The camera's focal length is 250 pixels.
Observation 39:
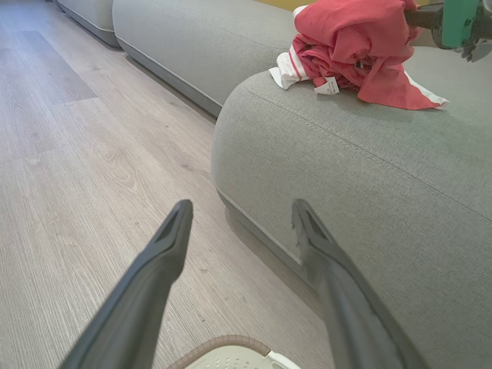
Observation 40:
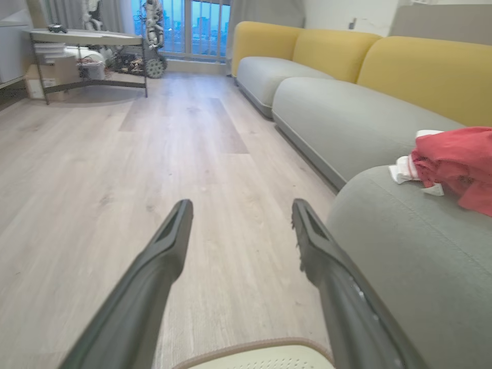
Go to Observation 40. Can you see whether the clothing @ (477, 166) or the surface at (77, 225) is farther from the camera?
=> The surface at (77, 225)
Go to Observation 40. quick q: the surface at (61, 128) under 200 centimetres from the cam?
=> Yes
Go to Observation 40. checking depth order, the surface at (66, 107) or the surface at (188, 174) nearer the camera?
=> The surface at (188, 174)
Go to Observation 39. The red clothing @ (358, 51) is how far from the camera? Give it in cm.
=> 32 centimetres
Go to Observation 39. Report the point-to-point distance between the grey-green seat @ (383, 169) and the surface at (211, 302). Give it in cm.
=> 38 centimetres
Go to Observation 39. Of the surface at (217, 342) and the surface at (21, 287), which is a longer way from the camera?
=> The surface at (21, 287)
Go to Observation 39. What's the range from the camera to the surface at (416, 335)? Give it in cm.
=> 32 centimetres
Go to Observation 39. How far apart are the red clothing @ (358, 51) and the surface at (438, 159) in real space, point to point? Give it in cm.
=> 17 centimetres
